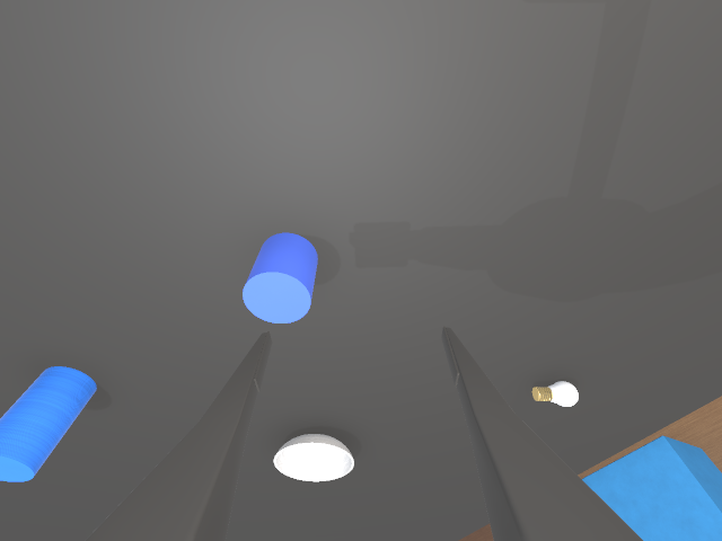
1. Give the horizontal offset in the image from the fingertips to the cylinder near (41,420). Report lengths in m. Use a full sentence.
The lateral move that lines the hand up with the cylinder near (41,420) is 0.273 m to the left.
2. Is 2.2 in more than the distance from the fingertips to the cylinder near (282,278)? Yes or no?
No
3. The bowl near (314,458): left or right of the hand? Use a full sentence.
For alignment with the bowl near (314,458), the direction of travel is left.
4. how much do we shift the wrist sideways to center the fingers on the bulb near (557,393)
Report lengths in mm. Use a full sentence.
Lining my fingers up with the bulb near (557,393) takes a sideways move of 199 mm to the right.
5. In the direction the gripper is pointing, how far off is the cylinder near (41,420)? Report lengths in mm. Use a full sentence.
The forward offset of the cylinder near (41,420) from the gripper's fingertips along the tool axis is 53 mm.
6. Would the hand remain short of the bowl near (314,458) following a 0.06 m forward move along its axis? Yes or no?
Yes
